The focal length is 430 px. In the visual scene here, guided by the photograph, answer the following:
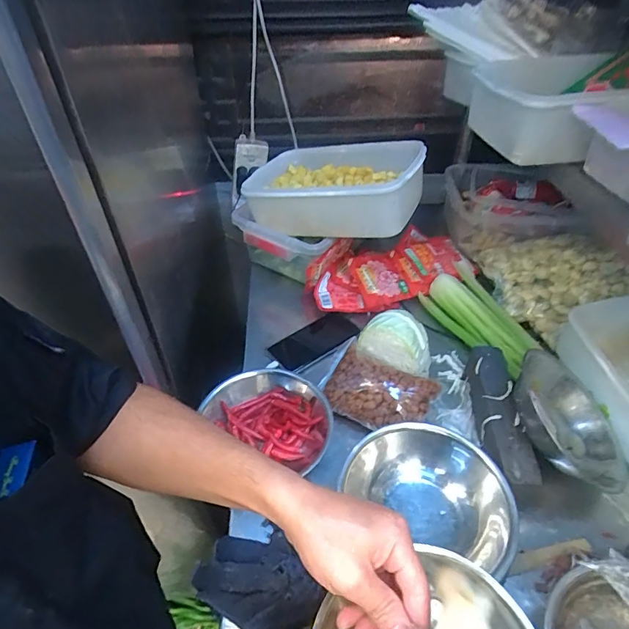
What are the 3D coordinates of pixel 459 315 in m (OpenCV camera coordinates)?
(0.271, 0.002, 0.811)

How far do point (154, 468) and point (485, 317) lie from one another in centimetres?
62.8

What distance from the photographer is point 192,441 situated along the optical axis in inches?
14.02

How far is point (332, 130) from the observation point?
1140 millimetres

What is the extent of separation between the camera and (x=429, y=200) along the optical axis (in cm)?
120.4

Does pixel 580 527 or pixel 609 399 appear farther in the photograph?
pixel 609 399

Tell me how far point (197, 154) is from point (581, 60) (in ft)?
2.71

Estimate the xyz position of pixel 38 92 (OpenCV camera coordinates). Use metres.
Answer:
(-0.197, -0.158, 0.309)

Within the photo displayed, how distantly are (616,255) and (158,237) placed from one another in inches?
37.58

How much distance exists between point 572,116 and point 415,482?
1.736 ft

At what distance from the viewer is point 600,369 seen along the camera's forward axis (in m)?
0.64

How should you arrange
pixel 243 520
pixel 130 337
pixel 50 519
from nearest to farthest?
1. pixel 50 519
2. pixel 130 337
3. pixel 243 520

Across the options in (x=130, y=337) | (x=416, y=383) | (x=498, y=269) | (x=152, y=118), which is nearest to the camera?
(x=130, y=337)

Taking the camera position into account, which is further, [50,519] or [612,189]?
[612,189]

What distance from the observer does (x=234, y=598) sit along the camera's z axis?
47.9cm

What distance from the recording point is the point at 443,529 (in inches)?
20.00

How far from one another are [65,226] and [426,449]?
0.47 metres

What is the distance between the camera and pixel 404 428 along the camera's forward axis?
55.7 centimetres

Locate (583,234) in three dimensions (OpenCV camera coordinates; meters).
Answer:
(0.534, -0.158, 0.861)

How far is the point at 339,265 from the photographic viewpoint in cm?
88.3

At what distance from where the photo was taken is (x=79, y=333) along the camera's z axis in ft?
1.45

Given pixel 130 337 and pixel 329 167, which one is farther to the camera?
pixel 329 167

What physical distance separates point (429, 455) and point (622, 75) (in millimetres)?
685
